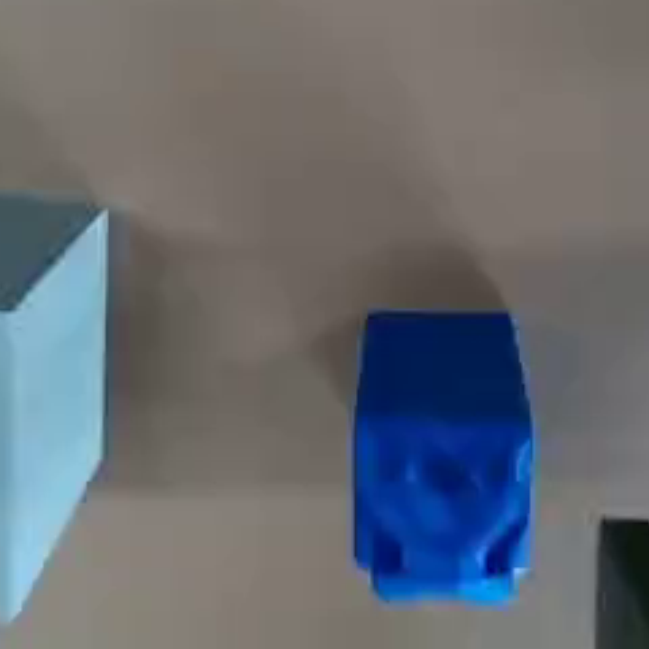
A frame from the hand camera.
Question: Determine the physical width of the blue toy at column 444, row 415. Give it in inches. Just the number.
Answer: 1.7

